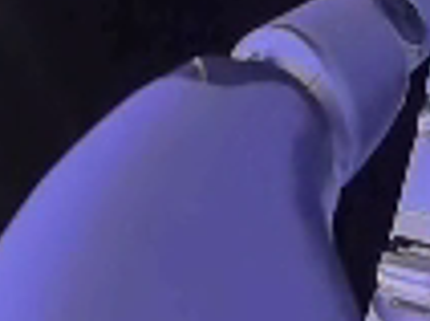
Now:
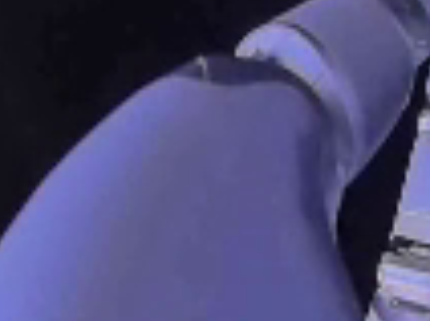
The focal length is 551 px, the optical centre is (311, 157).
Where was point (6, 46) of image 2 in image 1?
[34, 27]
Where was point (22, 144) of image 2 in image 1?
[54, 123]
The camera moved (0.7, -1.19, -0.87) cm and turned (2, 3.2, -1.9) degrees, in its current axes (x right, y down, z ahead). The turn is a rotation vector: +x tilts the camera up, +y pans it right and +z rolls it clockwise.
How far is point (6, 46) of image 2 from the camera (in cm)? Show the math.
Same point in image 1: (34, 27)
Lens distortion: too large to triangulate
Depth by eye ≈ 80.8 cm
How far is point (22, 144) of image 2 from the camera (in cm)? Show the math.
Same point in image 1: (54, 123)
Lens distortion: too large to triangulate
Depth by eye ≈ 77.7 cm
